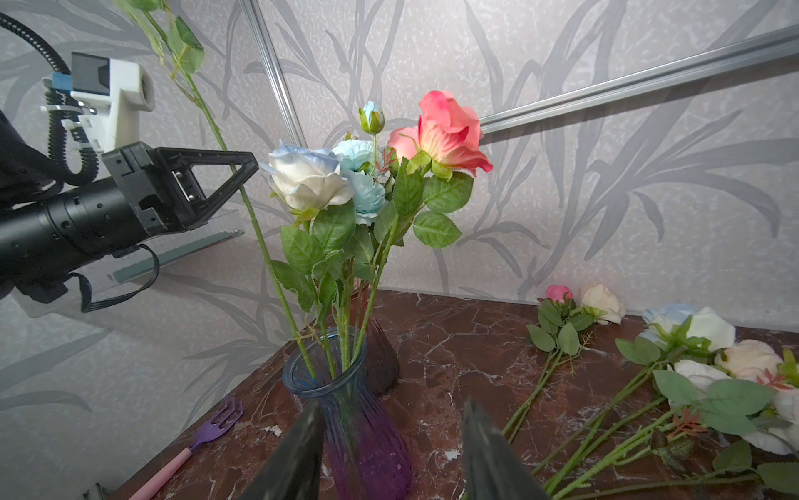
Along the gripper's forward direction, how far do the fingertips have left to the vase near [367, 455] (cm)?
Around 14.8cm to go.

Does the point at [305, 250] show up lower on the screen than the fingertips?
No.

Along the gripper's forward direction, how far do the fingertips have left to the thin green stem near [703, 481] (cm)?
Around 10.4cm to go.

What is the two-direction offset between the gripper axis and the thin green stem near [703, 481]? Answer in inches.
Go 13.7in to the right and 10.3in down.

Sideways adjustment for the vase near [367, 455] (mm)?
Probably 24mm to the left.

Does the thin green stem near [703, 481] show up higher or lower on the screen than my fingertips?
The thin green stem near [703, 481] is lower in the picture.

